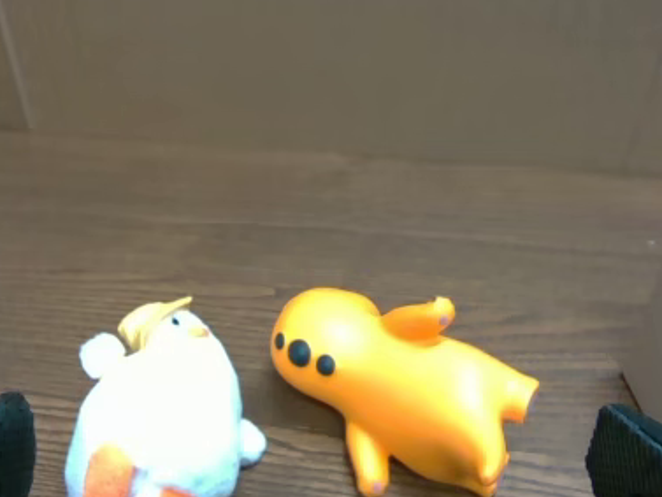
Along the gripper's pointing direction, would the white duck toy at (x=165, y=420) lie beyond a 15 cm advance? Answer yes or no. no
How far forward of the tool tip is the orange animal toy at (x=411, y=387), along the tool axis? The orange animal toy at (x=411, y=387) is 0.132 m ahead.
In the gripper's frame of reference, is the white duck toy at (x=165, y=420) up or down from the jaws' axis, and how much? The up/down move of the end effector in its own frame that lines it up with the white duck toy at (x=165, y=420) is 0.102 m down.
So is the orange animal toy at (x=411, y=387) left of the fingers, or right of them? Should be right.
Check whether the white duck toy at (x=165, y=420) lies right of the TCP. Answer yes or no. no
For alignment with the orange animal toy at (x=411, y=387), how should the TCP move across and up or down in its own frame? To center the orange animal toy at (x=411, y=387) on the tool axis, the gripper moves 0.044 m to the right and 0.113 m down.
